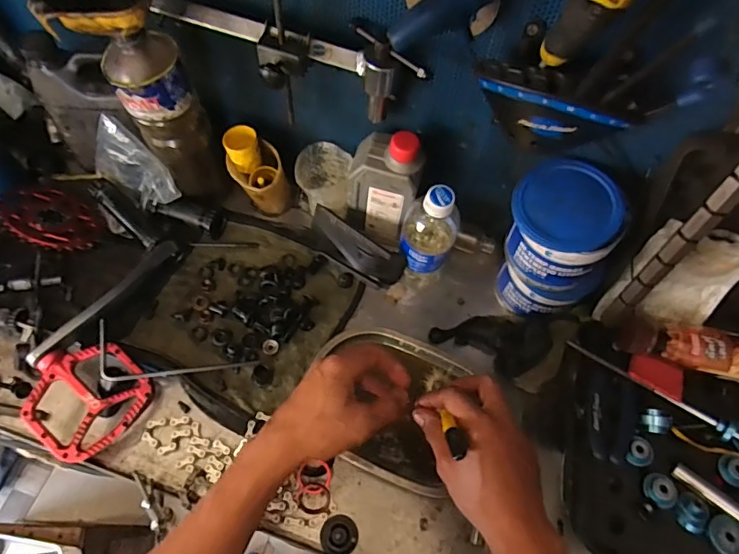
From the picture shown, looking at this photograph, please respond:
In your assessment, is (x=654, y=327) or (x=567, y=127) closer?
(x=567, y=127)

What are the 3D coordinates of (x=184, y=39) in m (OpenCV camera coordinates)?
(-0.198, -0.255, 0.537)

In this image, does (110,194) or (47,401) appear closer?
(47,401)

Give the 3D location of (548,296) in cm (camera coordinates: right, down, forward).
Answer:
(20.0, 2.2, 56.3)

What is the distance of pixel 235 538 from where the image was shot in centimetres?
37.6

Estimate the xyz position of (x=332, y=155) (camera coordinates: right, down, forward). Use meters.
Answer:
(-0.046, -0.153, 0.628)

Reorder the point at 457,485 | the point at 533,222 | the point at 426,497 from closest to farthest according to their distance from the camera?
the point at 457,485, the point at 533,222, the point at 426,497

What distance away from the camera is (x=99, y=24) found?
40.8 cm

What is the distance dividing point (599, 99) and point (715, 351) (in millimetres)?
309

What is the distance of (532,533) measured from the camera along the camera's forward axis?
15.00 inches

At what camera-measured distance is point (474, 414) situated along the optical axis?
0.421m

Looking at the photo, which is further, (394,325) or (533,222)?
(394,325)

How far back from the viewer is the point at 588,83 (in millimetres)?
375

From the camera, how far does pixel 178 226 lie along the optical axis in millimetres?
669

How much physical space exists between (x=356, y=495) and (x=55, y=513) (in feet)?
3.879

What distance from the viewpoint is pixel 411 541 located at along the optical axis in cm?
51.9

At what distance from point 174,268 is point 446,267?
35.4 cm

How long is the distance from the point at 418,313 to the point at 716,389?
1.113 feet

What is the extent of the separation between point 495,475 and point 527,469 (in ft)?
0.135

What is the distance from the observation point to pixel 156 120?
517 mm

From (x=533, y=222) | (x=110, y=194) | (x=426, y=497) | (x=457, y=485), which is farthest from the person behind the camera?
(x=110, y=194)

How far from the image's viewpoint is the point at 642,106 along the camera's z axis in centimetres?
39.7

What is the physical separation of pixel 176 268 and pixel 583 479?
0.533m
